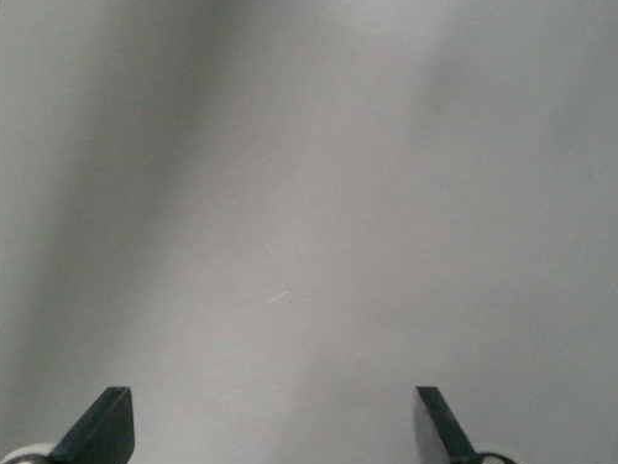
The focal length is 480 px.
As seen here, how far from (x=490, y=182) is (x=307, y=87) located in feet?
0.498

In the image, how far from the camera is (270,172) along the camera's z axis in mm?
373

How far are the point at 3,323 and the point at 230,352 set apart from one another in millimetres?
216

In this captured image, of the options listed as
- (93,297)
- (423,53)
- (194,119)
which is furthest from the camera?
(93,297)

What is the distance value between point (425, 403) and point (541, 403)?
0.935ft

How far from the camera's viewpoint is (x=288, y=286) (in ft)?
1.255

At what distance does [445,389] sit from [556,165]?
187 mm

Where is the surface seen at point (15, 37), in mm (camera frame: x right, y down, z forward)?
(-244, -161, 387)

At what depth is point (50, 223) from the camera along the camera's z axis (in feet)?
1.328

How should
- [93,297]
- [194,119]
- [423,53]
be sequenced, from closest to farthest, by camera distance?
[423,53], [194,119], [93,297]

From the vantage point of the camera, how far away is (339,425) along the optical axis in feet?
1.289

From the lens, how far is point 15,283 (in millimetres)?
417

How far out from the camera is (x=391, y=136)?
1.169 feet

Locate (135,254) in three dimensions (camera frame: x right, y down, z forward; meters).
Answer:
(-0.146, 0.019, 0.398)

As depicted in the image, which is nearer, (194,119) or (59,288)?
(194,119)

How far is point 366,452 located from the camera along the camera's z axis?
0.393 metres

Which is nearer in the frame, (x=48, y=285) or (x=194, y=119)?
(x=194, y=119)

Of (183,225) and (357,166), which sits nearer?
(357,166)

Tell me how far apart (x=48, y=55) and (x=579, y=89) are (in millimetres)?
407

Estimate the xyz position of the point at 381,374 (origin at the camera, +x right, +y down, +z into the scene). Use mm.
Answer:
(57, 113, 382)

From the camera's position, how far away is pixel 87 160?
39.3 cm

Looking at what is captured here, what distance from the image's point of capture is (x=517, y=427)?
0.372 meters

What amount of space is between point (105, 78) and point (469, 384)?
0.377 metres
